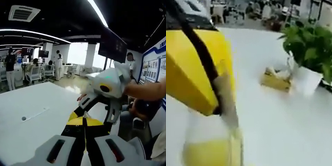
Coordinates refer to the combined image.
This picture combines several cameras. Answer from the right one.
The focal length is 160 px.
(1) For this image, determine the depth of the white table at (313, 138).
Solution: 51.7 centimeters
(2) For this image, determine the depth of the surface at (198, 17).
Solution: 10.5 centimeters
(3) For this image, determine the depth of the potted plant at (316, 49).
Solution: 62.7 centimeters
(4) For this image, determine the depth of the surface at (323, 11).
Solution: 505.8 centimeters
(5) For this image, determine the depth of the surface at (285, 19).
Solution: 560.5 centimeters
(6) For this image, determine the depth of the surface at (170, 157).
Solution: 35.4 centimeters
